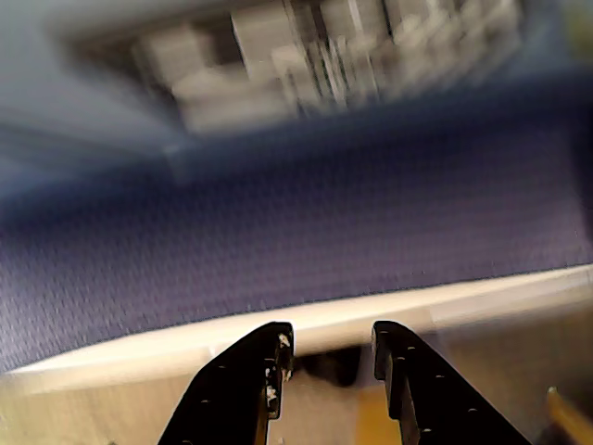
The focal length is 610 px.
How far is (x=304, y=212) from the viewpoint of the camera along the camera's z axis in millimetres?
262

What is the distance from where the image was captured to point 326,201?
26.1 cm
